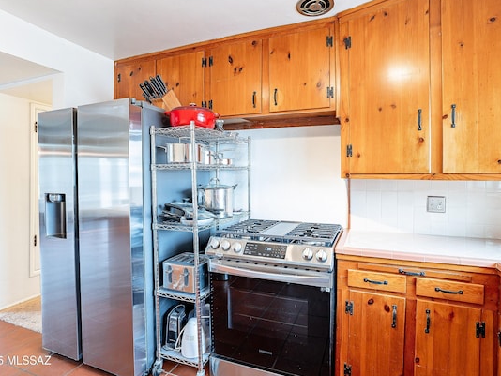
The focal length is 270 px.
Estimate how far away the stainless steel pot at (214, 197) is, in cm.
198.3
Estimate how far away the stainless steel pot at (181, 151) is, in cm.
174.9
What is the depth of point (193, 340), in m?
1.814
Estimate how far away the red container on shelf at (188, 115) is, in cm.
180.4
